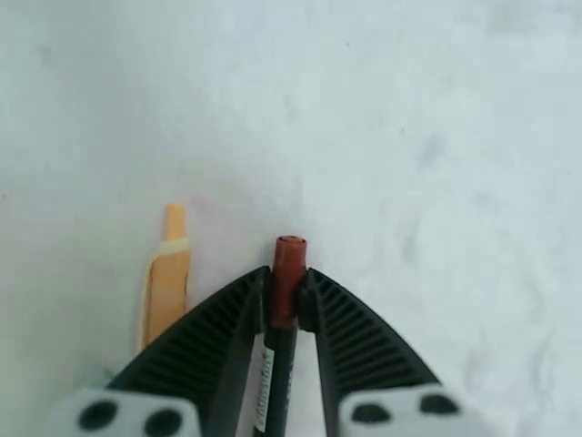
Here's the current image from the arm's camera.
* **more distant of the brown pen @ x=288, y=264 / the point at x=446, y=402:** brown pen @ x=288, y=264
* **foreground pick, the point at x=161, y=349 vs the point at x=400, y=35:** point at x=161, y=349
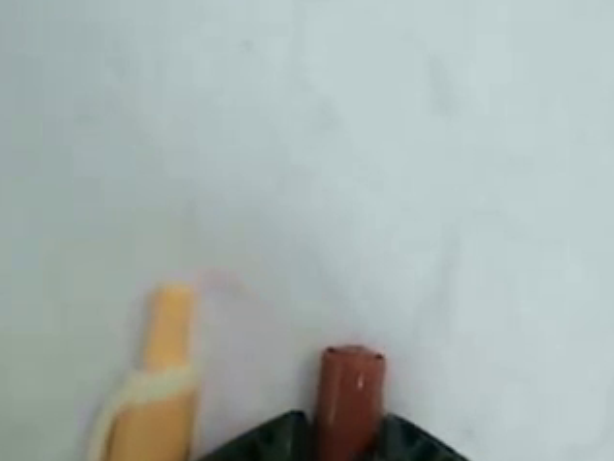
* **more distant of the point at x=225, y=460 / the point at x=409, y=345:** point at x=409, y=345
